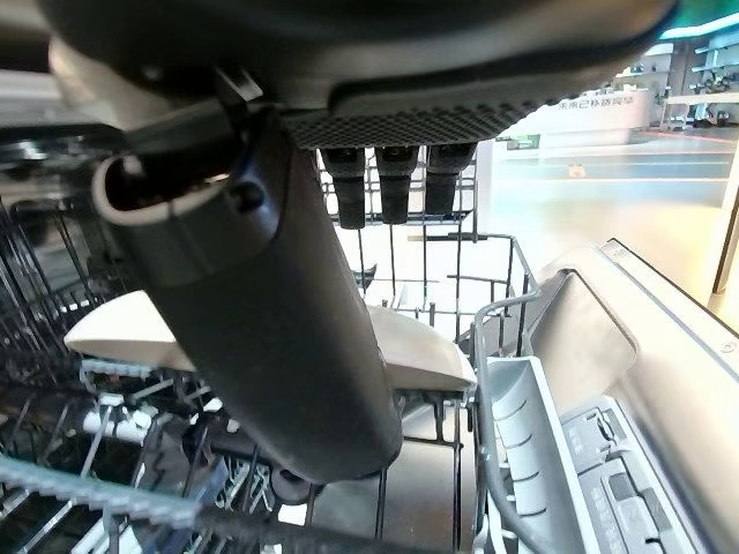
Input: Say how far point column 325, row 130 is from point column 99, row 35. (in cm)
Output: 3.3cm.
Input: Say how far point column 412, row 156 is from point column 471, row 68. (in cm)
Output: 7.9cm.
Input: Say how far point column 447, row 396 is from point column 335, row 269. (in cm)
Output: 7.6cm.
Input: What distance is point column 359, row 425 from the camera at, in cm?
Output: 8.7cm.
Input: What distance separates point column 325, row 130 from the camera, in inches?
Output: 2.5in.
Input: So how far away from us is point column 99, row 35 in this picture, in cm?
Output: 4.1cm.
